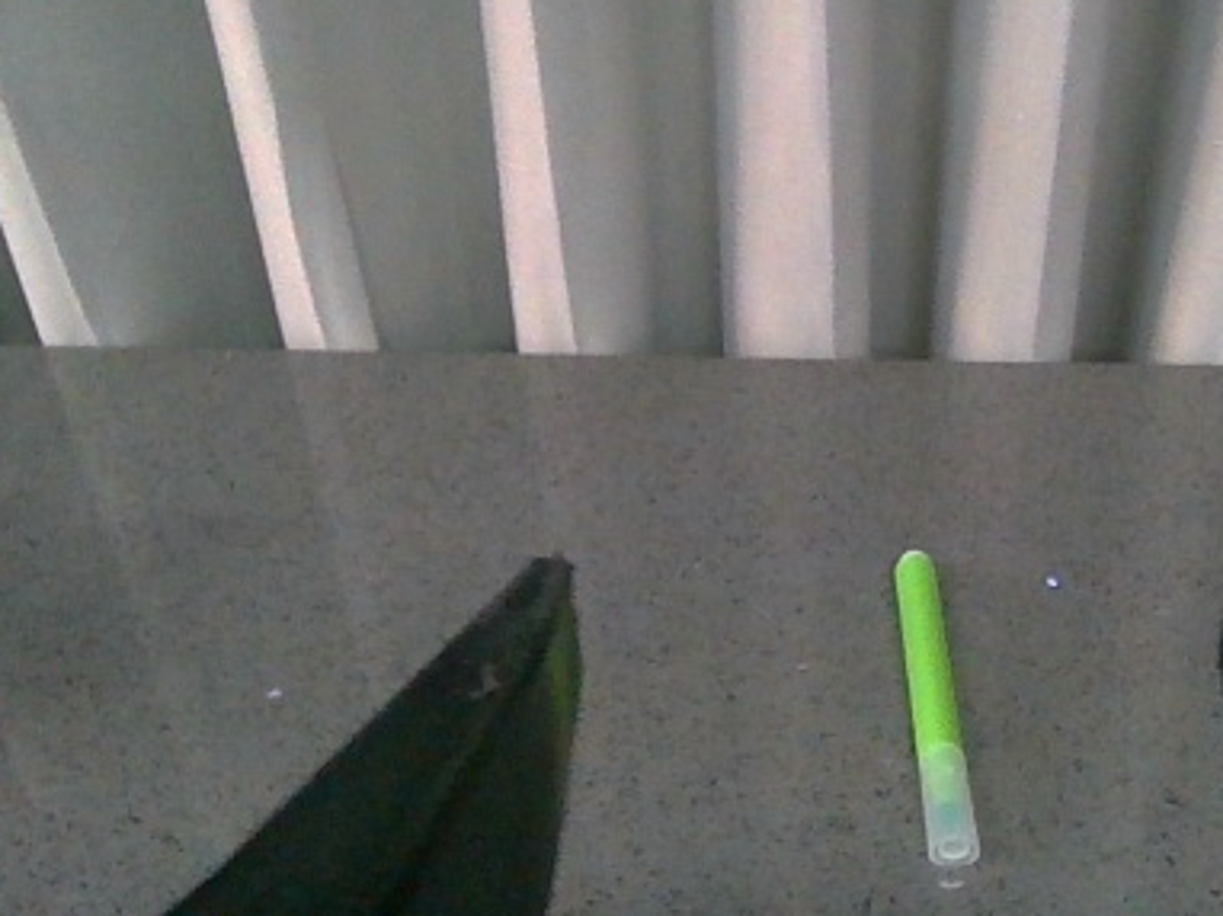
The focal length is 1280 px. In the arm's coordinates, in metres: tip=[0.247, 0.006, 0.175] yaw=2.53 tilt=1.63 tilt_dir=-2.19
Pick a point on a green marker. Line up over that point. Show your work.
Green marker: at (936, 715)
Where the gripper would land: below the picture
Gap right in the picture ≈ 0.041 m
Gap up in the picture ≈ 0.243 m
Picture right, in the arm's axes = (cos(yaw), sin(yaw)) = (cos(2.53), sin(2.53)) = (-0.819, 0.574)
Picture up, in the arm's axes = (-sin(yaw), cos(yaw)) = (-0.574, -0.819)
Move = gap right * picture right + gap up * picture up = 0.041 * (-0.819, 0.574) + 0.243 * (-0.574, -0.819) = (-0.173, -0.175) m
New position = tip + move = (0.247, 0.006) + (-0.173, -0.175) = (0.074, -0.169) m
Distance to move = sqrt((-0.173)^2 + (-0.175)^2) = 0.246 m
Lined up before moving (within 0.02 m)? 0.246 >= 0.02, so no
